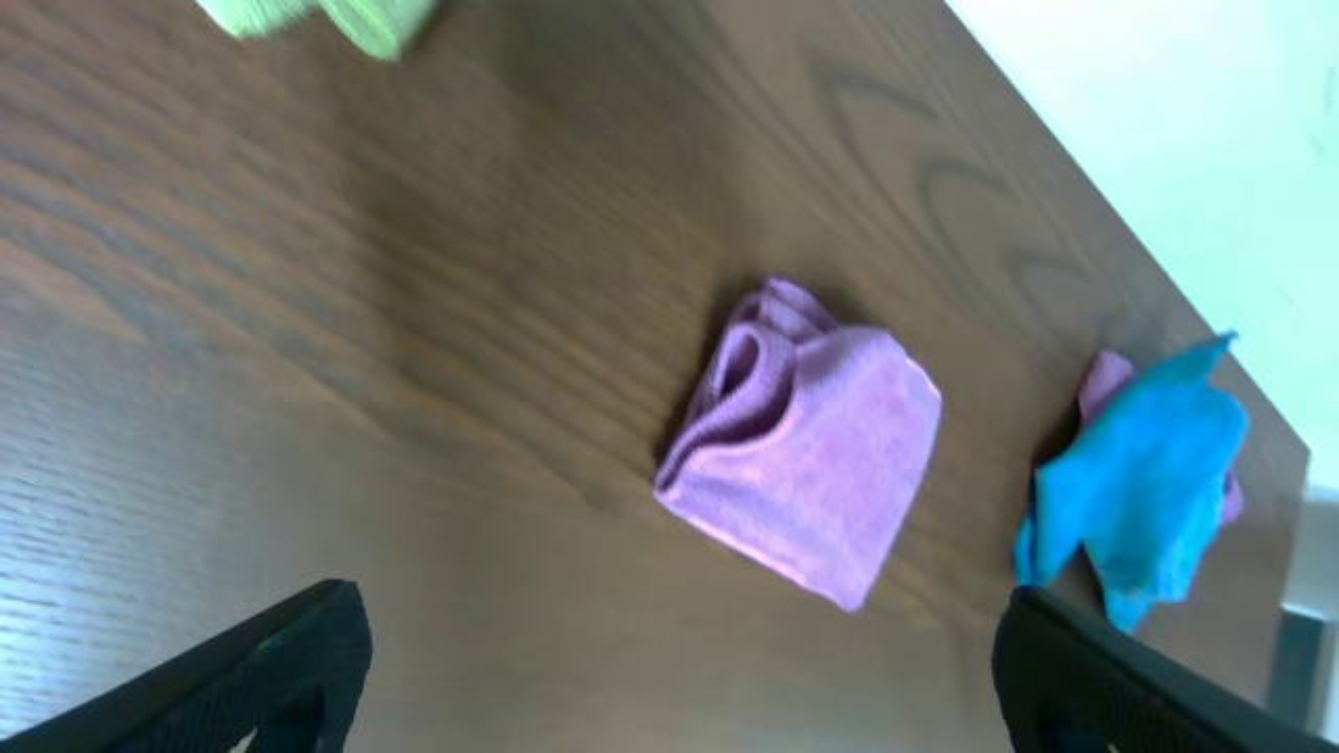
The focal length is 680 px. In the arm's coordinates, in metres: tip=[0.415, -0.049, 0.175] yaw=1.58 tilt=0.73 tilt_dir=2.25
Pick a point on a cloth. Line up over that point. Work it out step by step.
Cloth: pixel (791, 469)
Where the gripper would land: (382, 456)
Error right in the image ≈ 0.168 m
Error up in the image ≈ -0.015 m
Image right, in the arm's axes = (cos(yaw), sin(yaw)) = (cos(1.58), sin(1.58)) = (-0.009, 1.000)
Image up, in the arm's axes = (-sin(yaw), cos(yaw)) = (-1.000, -0.009)
Move = error right × image right + error up × image up = 0.168 × (-0.009, 1.000) + (-0.015) × (-1.000, -0.009) = (0.013, 0.168) m
New position = tip + move = (0.415, -0.049) + (0.013, 0.168) = (0.428, 0.119) m
Distance to move = √(0.013² + 0.168²) = 0.169 m
Lined up before moving (within 0.02 m)? 0.169 ≥ 0.02, so no
